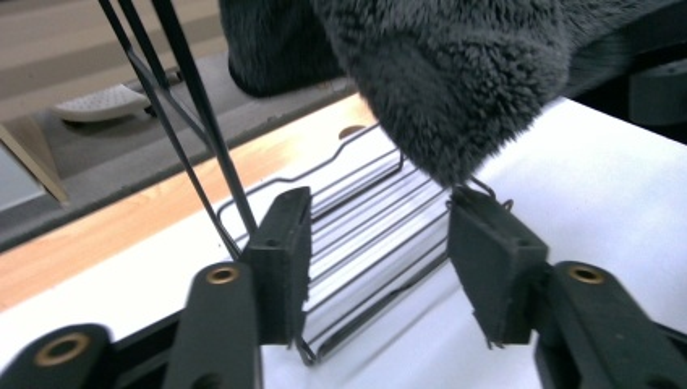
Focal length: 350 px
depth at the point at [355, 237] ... 32.4 cm.
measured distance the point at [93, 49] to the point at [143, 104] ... 48.1 cm.
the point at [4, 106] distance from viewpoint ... 101.7 cm.
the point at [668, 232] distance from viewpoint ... 31.4 cm.
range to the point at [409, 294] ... 28.2 cm.
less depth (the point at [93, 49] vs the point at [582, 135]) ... The point at [582, 135].
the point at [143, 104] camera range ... 153.6 cm.
